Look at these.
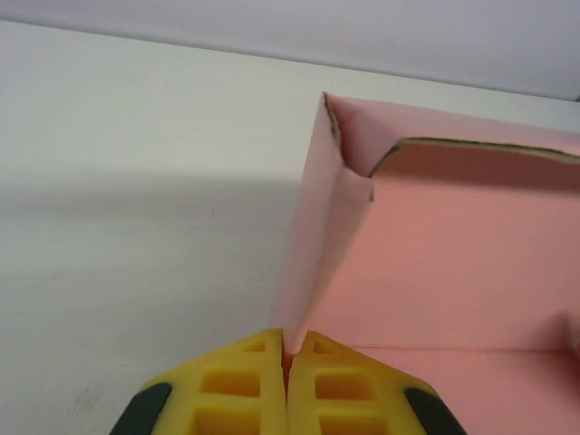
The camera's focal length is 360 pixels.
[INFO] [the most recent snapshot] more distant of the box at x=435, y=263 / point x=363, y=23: point x=363, y=23
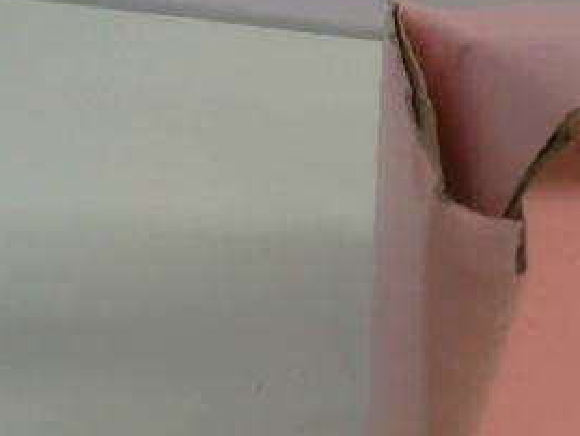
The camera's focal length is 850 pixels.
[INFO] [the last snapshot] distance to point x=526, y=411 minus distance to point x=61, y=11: -383 mm
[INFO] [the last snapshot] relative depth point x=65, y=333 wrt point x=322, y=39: -192 mm
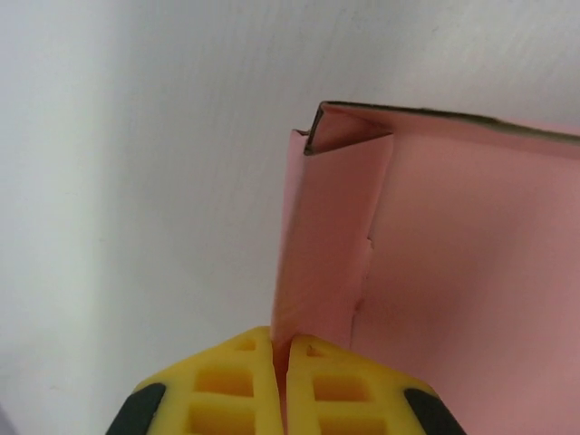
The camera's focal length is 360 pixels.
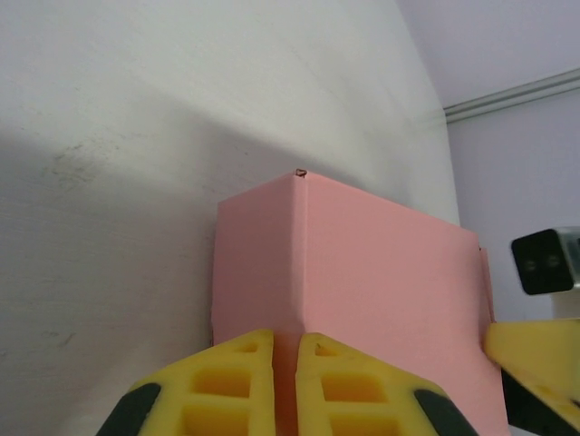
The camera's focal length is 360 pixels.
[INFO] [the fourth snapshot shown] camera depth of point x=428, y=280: 159 mm
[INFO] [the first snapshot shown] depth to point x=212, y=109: 367 mm
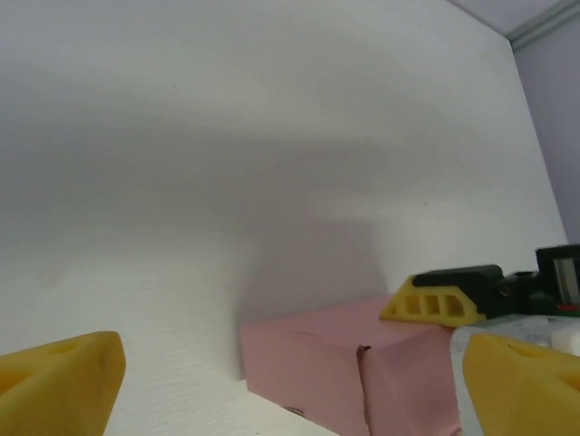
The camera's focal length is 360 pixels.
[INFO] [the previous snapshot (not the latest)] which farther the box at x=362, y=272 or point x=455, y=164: point x=455, y=164
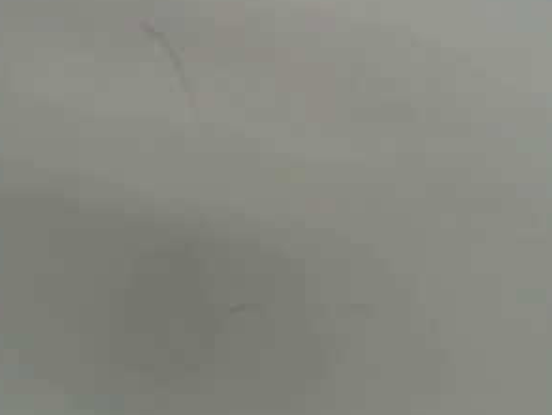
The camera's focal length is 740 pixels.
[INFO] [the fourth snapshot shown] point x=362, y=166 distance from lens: 278 mm
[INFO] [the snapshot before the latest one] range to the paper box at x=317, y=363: 168 mm
